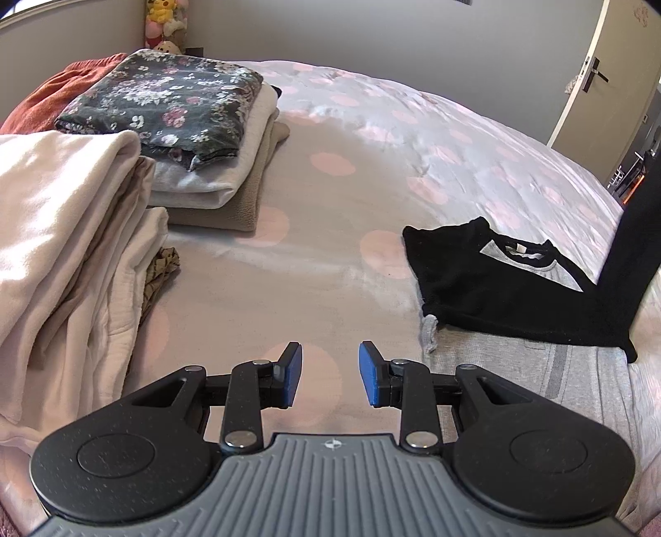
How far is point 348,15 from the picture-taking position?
1.243 metres

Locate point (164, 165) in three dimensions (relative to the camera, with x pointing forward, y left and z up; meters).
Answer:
(0.255, 0.163, 0.108)

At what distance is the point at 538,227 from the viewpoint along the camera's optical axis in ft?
1.561

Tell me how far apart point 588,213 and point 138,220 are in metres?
0.940

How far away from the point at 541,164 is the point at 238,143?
89.3 centimetres

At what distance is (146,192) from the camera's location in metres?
0.232

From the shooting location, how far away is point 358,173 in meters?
0.445

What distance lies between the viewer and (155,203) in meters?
0.277

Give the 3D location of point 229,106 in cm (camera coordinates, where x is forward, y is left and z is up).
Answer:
(27.7, 10.8, 17.9)

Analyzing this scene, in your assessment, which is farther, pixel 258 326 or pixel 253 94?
pixel 253 94

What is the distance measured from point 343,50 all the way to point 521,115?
1142 millimetres

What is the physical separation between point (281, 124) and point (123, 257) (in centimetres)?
35.7

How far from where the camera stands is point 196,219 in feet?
0.990

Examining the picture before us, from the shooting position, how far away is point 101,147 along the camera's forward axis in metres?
0.163

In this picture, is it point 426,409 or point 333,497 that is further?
point 426,409

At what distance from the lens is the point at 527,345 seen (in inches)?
11.72

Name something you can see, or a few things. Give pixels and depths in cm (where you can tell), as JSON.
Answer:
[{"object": "dark floral garment", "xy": [165, 99], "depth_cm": 25.9}, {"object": "orange cloth", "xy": [50, 95]}, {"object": "door", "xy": [608, 71]}, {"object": "spotted bed cover", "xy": [330, 186], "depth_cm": 41.0}]

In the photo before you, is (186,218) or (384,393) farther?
(186,218)
